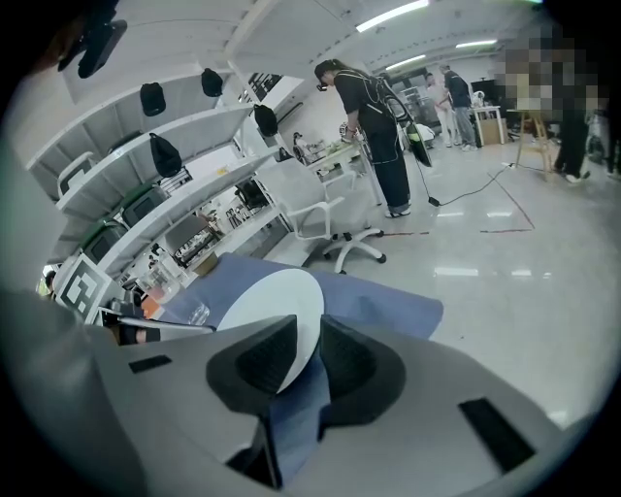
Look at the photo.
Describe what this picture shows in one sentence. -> A fisheye view from a gripper shows its dark jaws at a white round plate over a blue surface, with shelves, a white office chair and several people in a bright workroom behind.
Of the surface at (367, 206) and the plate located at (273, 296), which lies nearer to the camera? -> The plate located at (273, 296) is in front.
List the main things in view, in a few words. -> Gripper jaws, white plate, blue mat, shelves, office chair, people
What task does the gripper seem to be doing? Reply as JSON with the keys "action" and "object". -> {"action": "gripping or handling", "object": "white round plate"}
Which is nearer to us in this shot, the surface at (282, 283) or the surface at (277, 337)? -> It looks like the surface at (277, 337) is nearer.
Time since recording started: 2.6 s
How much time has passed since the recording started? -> 2.6 seconds have passed since the recording started.
